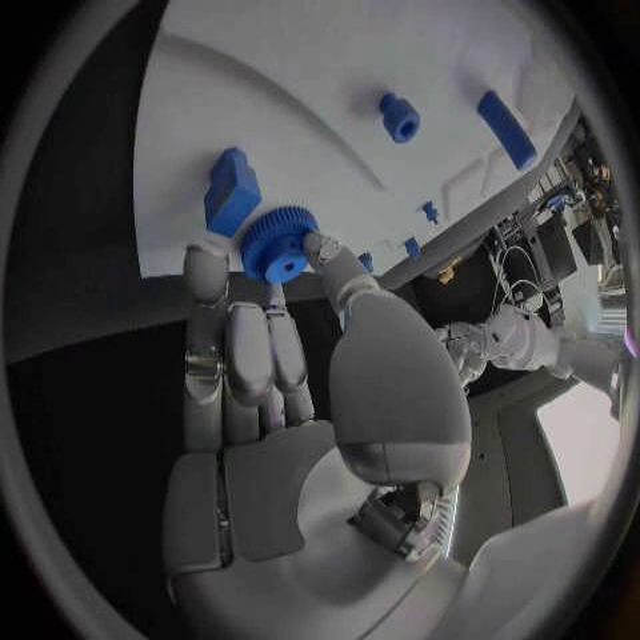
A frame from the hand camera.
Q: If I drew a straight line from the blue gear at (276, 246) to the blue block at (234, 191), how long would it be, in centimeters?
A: 5.9
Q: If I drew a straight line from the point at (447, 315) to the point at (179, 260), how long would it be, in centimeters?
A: 288.7
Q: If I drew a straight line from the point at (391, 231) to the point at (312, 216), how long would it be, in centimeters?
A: 12.3
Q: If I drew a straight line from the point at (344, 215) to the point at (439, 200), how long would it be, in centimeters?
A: 13.1
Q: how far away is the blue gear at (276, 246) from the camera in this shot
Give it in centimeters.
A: 11.0
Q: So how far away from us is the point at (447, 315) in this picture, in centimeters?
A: 217.9
